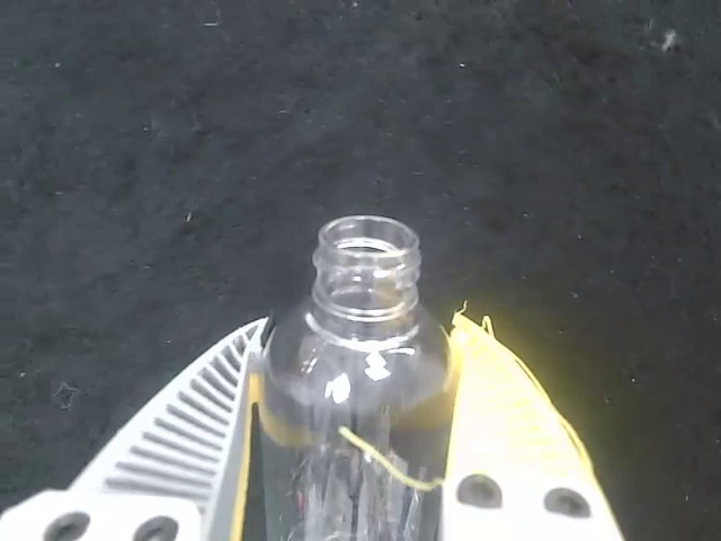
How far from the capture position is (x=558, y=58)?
7.80 inches

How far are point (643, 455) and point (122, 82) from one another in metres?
0.23

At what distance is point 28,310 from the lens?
17.3cm

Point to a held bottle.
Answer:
(358, 378)

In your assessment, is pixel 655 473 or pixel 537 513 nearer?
pixel 537 513

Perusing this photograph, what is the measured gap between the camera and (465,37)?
0.639 feet

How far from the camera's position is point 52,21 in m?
0.18

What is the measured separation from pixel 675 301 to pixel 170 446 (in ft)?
0.63

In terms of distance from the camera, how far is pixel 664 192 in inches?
7.87

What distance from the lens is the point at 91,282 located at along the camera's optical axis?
175 mm

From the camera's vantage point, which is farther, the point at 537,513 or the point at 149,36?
the point at 149,36

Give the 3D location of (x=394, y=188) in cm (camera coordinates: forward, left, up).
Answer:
(18.8, -1.7, 2.8)

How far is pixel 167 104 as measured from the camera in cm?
18.2

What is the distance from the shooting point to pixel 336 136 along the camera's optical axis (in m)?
0.19

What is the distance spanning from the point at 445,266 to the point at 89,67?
0.475ft

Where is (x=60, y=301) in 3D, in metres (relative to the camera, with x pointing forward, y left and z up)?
(0.174, 0.097, -0.012)

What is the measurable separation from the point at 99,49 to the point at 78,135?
32 mm
